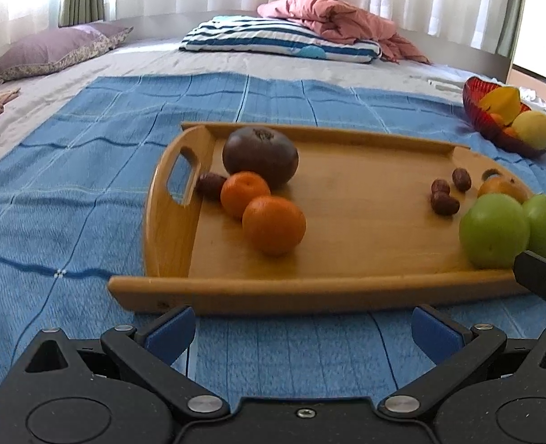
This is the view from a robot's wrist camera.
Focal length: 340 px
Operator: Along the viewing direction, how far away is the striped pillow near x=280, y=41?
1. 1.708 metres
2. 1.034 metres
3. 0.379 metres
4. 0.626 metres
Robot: 2
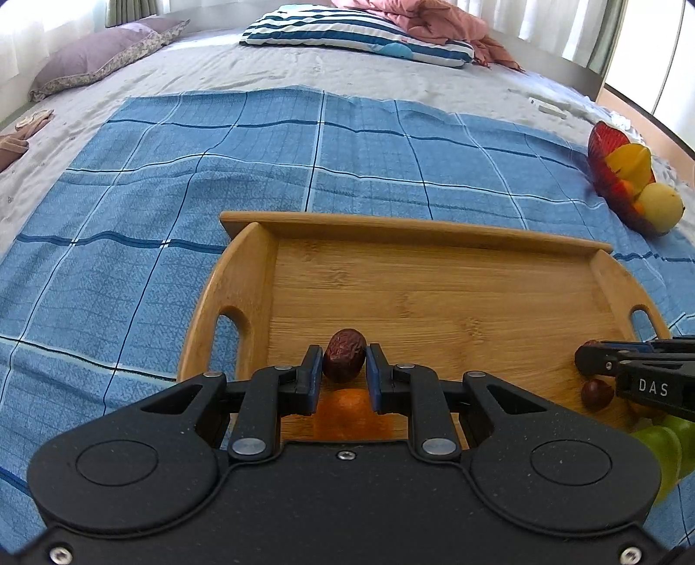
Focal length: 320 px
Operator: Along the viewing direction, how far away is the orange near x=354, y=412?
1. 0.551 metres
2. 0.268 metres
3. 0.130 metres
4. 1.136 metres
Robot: 3
